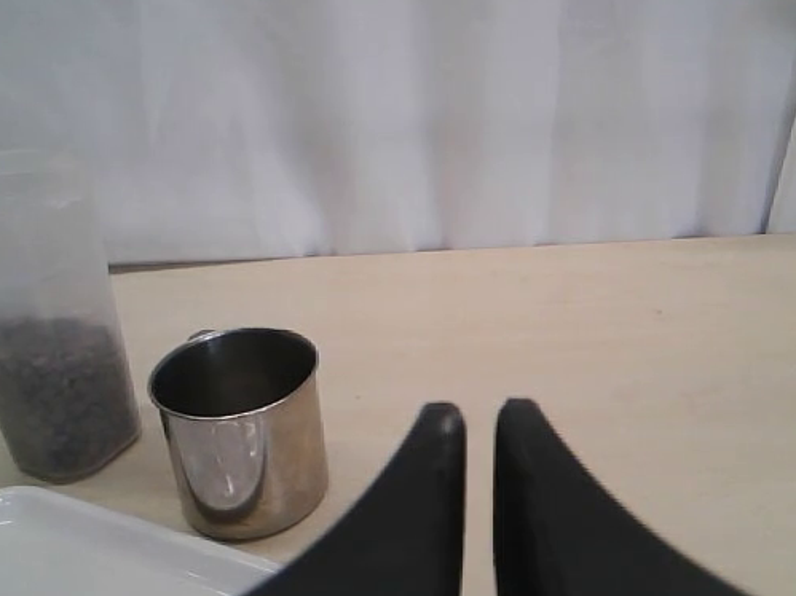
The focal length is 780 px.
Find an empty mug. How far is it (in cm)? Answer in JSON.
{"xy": [243, 435], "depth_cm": 37.2}
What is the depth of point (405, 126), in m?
0.673
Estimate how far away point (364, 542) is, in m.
0.076
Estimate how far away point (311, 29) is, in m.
0.632
